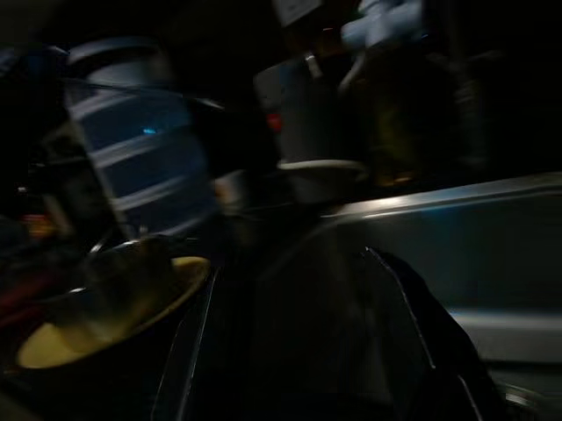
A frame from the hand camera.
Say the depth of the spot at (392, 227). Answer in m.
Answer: The depth is 0.540 metres.
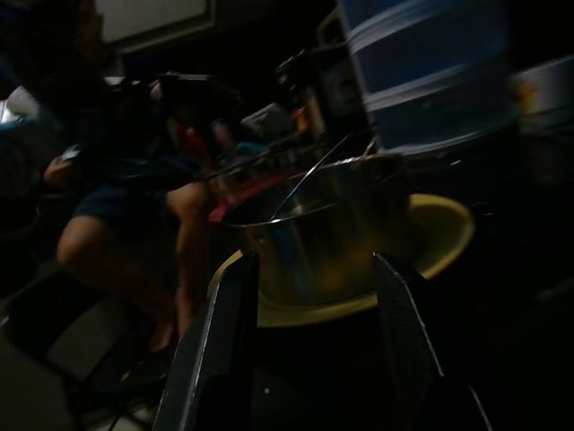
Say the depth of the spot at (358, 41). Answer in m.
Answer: The depth is 0.603 metres.
